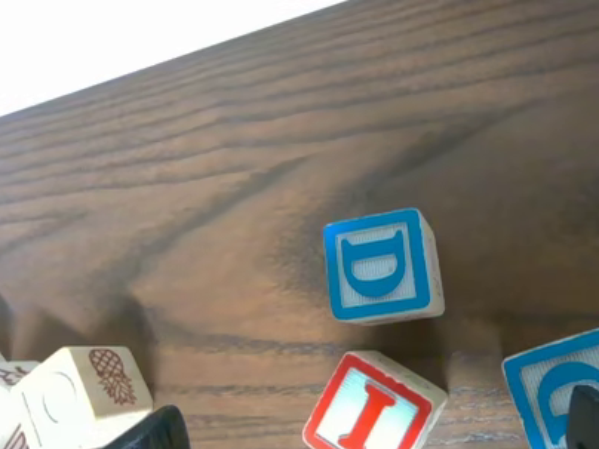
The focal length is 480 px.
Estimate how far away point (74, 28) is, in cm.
19.9
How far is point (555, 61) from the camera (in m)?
0.168
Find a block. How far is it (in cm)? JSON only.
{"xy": [378, 406], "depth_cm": 13.5}
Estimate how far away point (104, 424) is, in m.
0.170
